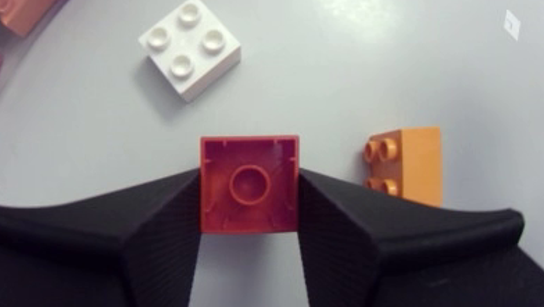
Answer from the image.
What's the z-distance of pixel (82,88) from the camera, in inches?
5.1in.
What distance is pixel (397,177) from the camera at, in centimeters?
11.4cm.
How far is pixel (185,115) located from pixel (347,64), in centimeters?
7.9cm.
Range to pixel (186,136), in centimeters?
13.5cm.
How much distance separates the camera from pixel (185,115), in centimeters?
13.5cm.
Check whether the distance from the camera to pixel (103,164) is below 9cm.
No.
